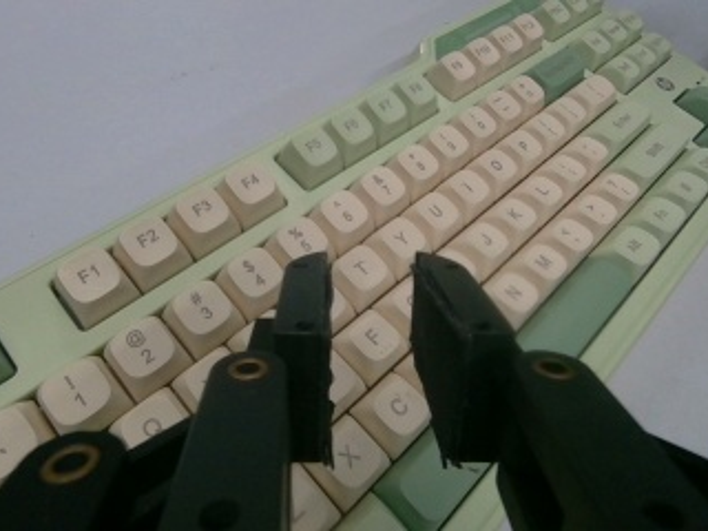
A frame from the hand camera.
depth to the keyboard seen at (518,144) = 0.200 metres.
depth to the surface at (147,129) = 0.215 metres.
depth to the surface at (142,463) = 0.065 metres.
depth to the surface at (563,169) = 0.197 metres.
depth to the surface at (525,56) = 0.239 metres.
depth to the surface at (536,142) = 0.203 metres.
